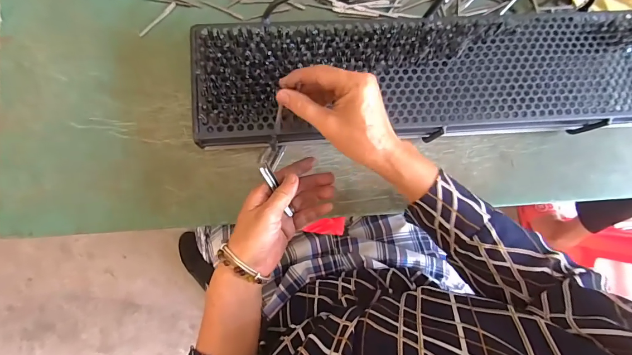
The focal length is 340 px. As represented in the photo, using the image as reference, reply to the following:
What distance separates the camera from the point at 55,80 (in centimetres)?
44.7

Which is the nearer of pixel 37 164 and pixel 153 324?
pixel 37 164

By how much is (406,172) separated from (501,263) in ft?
0.404

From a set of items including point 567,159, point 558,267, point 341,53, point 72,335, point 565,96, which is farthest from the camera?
point 72,335

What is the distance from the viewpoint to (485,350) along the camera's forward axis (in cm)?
26.2

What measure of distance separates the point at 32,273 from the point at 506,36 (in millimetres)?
1310

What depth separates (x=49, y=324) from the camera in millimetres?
973

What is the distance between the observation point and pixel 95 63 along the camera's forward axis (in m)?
0.456

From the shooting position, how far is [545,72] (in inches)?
17.93

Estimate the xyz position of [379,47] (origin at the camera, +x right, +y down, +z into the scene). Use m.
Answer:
(0.077, -0.159, 0.424)

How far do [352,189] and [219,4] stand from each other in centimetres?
32.5

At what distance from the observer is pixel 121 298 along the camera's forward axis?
1.005 metres

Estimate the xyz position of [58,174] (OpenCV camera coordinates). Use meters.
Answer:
(-0.336, -0.003, 0.433)

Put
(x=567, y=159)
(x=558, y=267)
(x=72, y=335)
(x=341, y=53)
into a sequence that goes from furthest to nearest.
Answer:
1. (x=72, y=335)
2. (x=567, y=159)
3. (x=341, y=53)
4. (x=558, y=267)

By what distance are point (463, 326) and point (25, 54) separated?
2.000 ft

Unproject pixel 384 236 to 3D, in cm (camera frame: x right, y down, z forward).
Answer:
(10.4, 9.2, 53.2)

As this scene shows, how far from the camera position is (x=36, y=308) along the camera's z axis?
3.192 ft

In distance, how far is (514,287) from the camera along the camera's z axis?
0.329 metres

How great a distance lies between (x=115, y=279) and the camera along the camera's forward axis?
99.8cm

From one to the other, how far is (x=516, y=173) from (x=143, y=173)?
52.6cm

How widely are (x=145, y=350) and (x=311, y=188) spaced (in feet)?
3.242

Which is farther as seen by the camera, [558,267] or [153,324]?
[153,324]
